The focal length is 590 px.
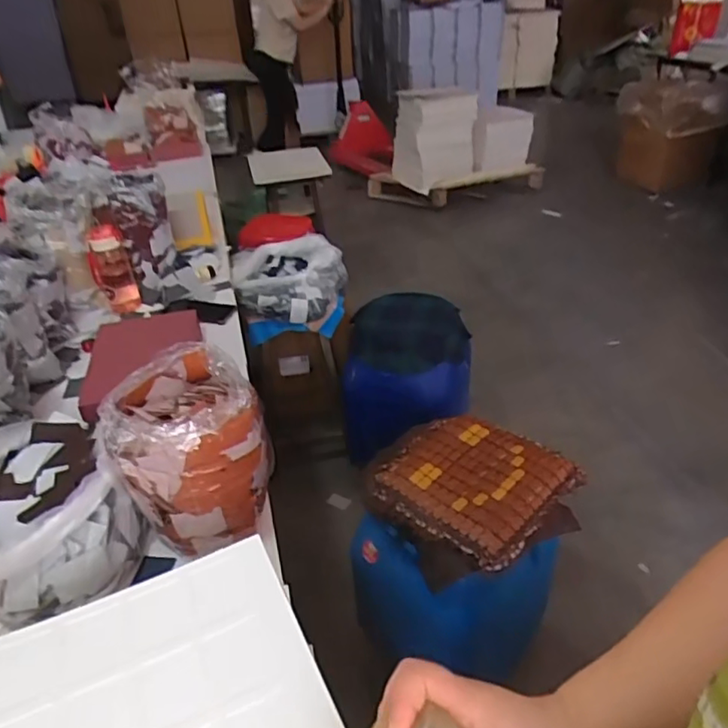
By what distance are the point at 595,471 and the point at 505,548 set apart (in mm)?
1237

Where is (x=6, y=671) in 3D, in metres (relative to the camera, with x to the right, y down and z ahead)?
(-0.320, 0.276, 0.531)

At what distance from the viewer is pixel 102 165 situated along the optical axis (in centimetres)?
209.7

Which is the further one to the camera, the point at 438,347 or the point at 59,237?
the point at 438,347

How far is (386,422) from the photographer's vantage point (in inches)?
68.03

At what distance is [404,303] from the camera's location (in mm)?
1691

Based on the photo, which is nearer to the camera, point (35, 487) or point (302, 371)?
point (35, 487)

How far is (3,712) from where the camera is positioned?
500 mm

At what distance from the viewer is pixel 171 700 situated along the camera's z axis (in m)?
0.49

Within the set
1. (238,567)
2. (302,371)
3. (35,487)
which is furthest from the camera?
(302,371)

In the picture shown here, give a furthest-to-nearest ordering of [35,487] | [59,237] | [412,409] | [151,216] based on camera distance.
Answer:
[412,409]
[151,216]
[59,237]
[35,487]

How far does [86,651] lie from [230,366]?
0.39 meters

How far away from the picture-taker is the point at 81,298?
1.43m

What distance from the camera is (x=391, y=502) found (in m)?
1.07

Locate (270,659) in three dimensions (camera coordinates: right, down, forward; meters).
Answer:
(-0.082, 0.258, 0.518)

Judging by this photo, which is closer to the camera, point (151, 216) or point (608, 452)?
point (151, 216)

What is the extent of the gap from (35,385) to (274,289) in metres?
0.62

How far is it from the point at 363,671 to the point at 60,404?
105.5 centimetres

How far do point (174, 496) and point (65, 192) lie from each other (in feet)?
3.47

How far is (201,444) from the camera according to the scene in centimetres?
73.1

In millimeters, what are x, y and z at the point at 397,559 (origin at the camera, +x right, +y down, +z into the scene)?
(62, 361, 1093)

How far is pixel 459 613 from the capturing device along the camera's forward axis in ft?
3.67

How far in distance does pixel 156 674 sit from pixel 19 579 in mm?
325
